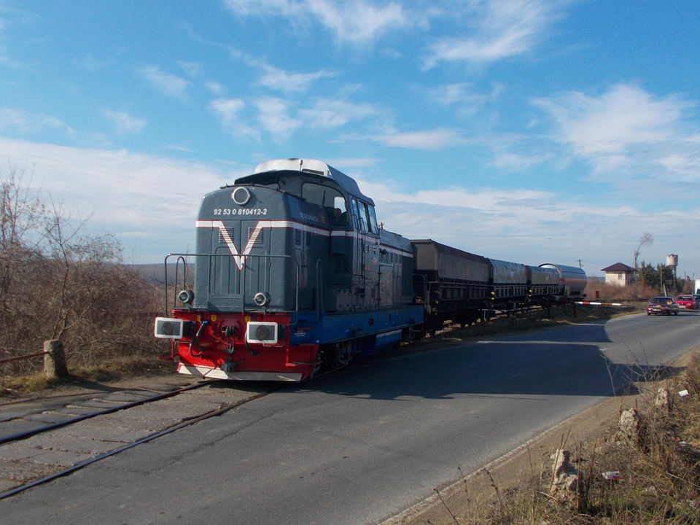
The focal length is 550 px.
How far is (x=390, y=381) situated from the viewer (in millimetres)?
10351

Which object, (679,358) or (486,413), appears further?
(679,358)

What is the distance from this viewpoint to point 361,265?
434 inches

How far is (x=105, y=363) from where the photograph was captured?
10.1 m

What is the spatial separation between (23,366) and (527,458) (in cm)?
918

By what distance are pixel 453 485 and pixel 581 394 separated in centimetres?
542

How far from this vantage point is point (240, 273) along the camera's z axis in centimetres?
934

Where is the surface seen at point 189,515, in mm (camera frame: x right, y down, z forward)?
(-1244, 1961, 4281)

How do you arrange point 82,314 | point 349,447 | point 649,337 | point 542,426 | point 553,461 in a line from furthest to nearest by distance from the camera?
point 649,337 → point 82,314 → point 542,426 → point 349,447 → point 553,461

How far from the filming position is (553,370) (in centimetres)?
1220

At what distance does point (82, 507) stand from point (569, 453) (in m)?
3.87

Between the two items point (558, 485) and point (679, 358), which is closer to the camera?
point (558, 485)

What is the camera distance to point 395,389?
9.58 m

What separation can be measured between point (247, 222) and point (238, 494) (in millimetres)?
5488

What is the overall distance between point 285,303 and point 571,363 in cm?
785

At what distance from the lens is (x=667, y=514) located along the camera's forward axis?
410cm

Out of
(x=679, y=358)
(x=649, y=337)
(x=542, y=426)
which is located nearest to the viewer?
(x=542, y=426)

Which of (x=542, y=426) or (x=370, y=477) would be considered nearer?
(x=370, y=477)

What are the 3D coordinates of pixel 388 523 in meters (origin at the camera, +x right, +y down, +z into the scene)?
(0.30, 2.03, 4.29)

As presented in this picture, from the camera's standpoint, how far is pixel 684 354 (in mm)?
15015

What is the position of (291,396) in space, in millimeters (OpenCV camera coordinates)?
(-921, 2104, 8676)

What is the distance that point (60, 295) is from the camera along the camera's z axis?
11409 millimetres

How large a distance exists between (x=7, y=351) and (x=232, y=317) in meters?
5.47
